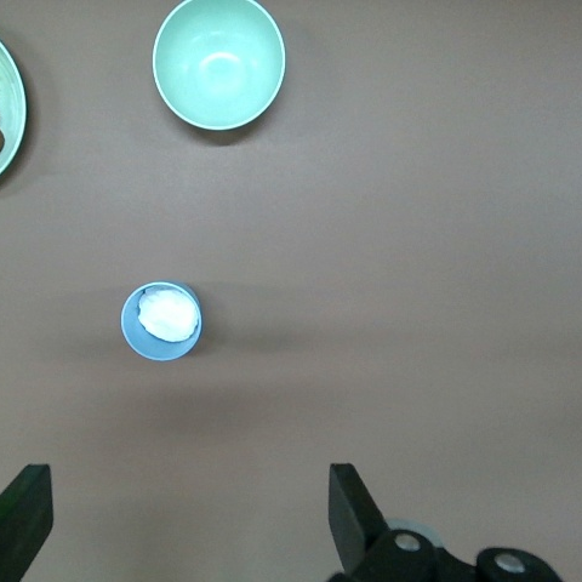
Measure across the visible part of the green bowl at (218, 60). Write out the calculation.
Actual size ≈ 13.9 cm
Opposite edges: (152, 65), (285, 65)
Size in the image = 285 - 152 = 133 px
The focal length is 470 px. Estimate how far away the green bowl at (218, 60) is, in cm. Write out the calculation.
Depth = focal length × actual size / size in the image = 470 × 13.9 / 133 = 49.1 cm
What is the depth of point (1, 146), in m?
0.532
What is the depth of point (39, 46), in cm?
52.6
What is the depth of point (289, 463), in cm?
59.4
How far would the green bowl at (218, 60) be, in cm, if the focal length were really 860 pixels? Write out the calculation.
Depth = focal length × actual size / size in the image = 860 × 13.9 / 133 = 89.9 cm
